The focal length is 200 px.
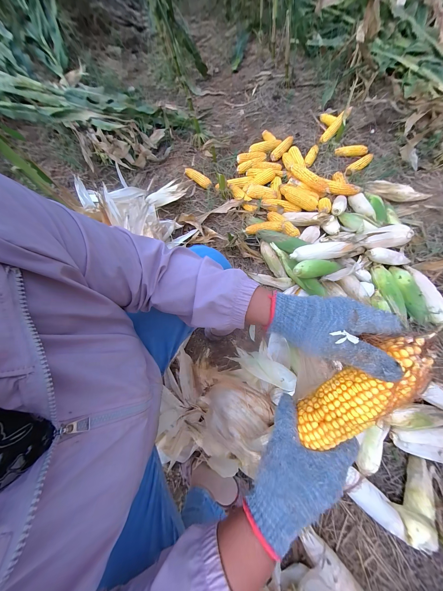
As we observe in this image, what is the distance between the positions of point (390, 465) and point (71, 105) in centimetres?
260.8

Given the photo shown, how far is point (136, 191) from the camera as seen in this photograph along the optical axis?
1042 mm

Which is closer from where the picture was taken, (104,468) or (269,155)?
(104,468)

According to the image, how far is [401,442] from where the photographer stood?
0.611 meters

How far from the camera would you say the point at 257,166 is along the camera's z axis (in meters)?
1.124

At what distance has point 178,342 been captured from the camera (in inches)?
17.09

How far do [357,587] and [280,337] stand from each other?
0.651 m

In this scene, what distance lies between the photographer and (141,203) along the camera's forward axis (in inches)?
33.62

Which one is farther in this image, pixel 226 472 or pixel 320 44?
pixel 320 44

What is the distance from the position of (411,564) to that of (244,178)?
5.084 ft

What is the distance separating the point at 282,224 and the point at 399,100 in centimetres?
140.9

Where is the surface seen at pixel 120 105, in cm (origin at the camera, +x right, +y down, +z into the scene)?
(-69.7, -130.5, 135.0)

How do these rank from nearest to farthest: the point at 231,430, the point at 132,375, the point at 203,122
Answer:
the point at 132,375 < the point at 231,430 < the point at 203,122

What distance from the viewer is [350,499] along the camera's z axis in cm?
57.9

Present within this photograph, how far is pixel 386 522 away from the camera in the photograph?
54.6 centimetres

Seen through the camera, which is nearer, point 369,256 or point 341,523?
point 341,523

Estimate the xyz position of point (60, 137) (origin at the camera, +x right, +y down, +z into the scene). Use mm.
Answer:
(-1073, -1048, 1304)

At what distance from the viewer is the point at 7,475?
0.135 metres

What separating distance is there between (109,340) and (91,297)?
2.49 inches

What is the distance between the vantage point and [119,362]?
0.784 feet

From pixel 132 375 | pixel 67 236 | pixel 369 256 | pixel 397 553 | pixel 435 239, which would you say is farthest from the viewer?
pixel 435 239

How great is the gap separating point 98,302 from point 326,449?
0.315m

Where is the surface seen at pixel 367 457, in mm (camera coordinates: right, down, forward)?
(442, 490, 595)
